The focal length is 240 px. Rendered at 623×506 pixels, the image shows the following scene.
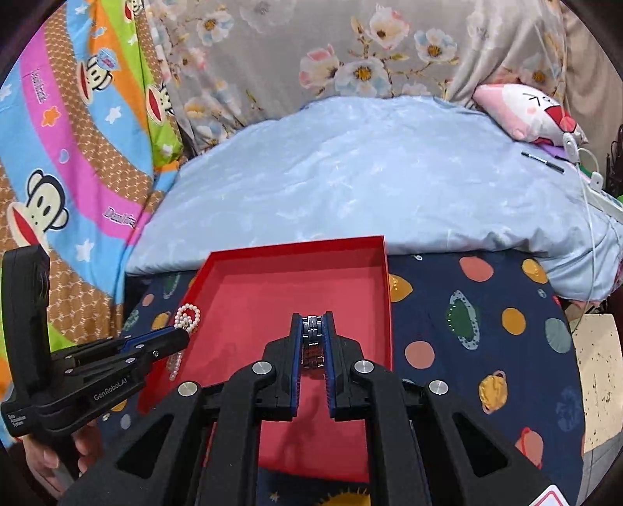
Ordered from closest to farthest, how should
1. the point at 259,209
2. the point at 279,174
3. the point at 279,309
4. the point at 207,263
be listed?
the point at 279,309 → the point at 207,263 → the point at 259,209 → the point at 279,174

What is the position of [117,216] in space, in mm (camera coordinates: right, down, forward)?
(-507, -119, 465)

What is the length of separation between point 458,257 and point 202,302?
340mm

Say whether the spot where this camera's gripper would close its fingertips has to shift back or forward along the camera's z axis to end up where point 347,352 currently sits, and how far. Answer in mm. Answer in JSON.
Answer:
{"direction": "back", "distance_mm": 43}

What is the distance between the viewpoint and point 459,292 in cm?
23.7

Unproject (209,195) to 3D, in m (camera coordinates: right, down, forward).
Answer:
(-0.239, -0.155, 0.509)

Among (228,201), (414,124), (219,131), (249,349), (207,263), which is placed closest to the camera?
(249,349)

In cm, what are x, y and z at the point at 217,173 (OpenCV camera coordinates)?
(-27.7, -25.8, 62.6)

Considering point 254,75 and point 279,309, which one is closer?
point 279,309

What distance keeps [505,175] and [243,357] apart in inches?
21.13

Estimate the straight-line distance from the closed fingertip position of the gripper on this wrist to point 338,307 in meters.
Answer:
0.14

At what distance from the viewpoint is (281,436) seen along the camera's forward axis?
178mm

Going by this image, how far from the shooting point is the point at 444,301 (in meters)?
0.24

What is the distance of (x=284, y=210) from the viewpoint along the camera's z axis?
0.38 m

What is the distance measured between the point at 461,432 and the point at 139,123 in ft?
3.15

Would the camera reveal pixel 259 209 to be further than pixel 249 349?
Yes

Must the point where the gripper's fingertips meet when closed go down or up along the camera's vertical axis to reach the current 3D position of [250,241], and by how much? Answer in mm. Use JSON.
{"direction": "up", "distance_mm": 67}

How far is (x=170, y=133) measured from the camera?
0.73 meters

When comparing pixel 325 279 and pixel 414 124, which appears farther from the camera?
pixel 414 124

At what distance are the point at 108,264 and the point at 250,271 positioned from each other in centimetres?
36.8

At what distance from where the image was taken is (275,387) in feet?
0.23

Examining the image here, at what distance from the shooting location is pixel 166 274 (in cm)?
40.3

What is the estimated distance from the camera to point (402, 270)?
0.913ft

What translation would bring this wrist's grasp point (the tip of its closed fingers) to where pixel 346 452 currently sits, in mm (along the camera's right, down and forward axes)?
(27, 125, 27)

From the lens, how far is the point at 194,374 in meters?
0.24

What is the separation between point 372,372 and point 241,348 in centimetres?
22.1

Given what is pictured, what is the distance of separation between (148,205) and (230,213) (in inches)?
12.94
